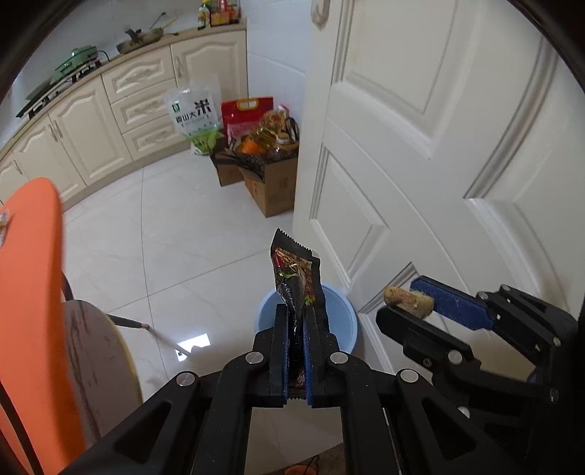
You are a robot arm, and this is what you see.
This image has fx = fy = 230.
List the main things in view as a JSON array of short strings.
["white panelled door", "kitchen cabinets", "tiled floor", "cardboard box", "clear plastic bag", "round blue container", "dark wrapper", "orange tablecloth", "black gripper"]

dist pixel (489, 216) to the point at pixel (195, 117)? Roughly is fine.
around 142 centimeters

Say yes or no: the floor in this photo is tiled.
Yes, it is.

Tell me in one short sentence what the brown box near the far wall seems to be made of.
It seems to be made of cardboard.

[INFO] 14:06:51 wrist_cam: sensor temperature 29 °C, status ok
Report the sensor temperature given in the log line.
29 °C

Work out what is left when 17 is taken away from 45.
28

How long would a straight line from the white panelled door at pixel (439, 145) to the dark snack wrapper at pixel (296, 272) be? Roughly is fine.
around 24 centimeters

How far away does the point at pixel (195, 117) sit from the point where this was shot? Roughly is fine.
around 109 centimeters

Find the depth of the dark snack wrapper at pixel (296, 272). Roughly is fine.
around 14 centimeters

